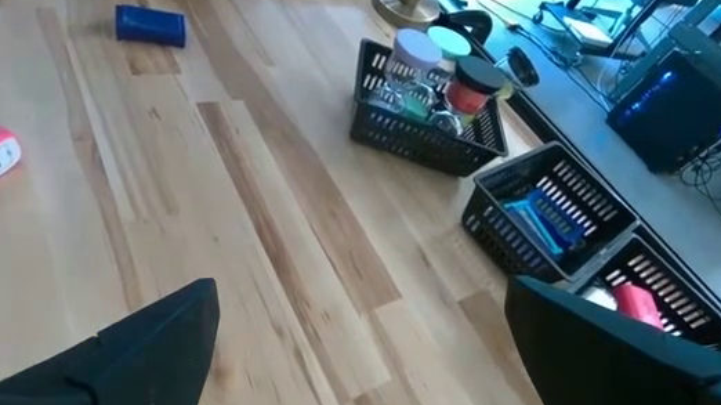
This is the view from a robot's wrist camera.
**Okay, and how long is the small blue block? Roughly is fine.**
approximately 6 centimeters

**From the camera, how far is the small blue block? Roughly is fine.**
approximately 42 centimeters

